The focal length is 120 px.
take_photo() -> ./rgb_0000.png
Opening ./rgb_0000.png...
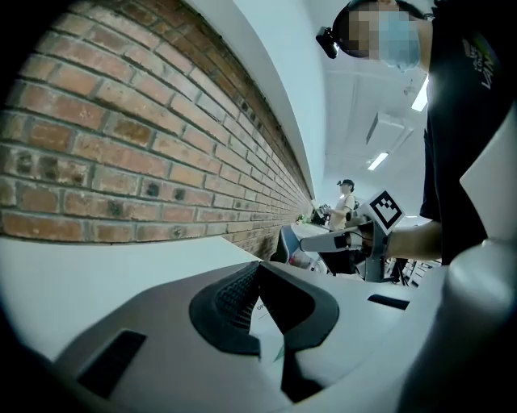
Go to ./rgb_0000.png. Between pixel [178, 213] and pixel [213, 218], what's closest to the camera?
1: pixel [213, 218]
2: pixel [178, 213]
2
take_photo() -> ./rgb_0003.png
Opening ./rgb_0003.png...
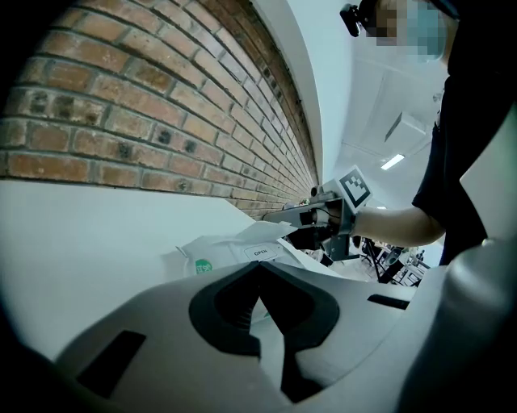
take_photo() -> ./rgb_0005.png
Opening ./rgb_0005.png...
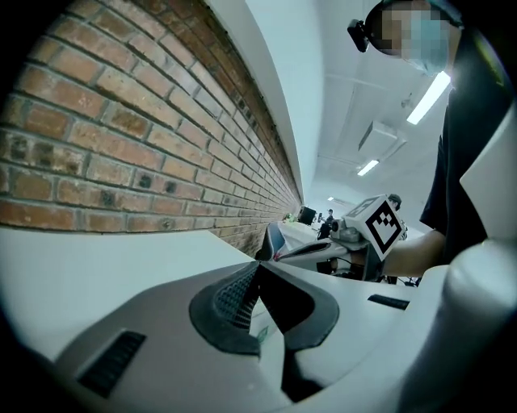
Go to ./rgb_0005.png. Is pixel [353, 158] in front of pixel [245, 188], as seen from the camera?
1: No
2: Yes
1
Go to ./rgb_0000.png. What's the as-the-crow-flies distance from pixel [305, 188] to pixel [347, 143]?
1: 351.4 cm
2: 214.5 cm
2
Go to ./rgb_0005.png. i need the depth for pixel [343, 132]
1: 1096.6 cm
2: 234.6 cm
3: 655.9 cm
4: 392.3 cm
2
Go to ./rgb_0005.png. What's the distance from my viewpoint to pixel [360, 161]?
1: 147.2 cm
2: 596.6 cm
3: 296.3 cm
3
